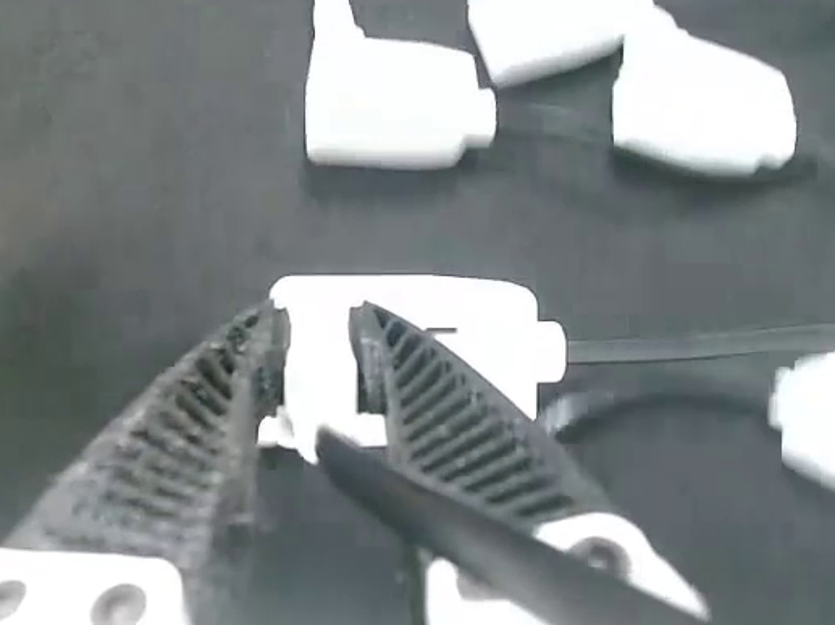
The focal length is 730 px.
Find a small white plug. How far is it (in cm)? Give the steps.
Position in the image: (698, 107)
Edges: (623, 67), (796, 120)
Span in pixels = √((796 − 623)² + (120 − 67)²) = 181 px
True span ≈ 5.7 cm
Depth = focal length × true span ÷ span in pixels = 730 × 5.7 ÷ 181 = 23.0 cm
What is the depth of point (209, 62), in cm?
23.1
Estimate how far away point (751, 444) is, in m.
0.224
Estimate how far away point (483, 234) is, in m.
0.230
